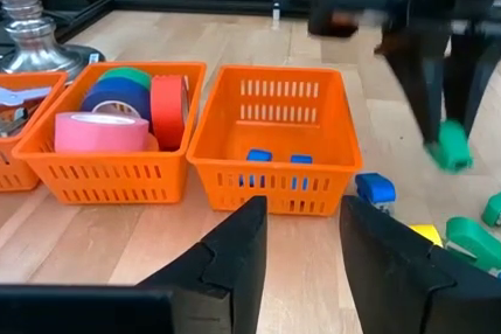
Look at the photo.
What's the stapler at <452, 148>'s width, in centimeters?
Something like 2.5 cm.
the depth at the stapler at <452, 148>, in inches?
It's 9.9 in away.
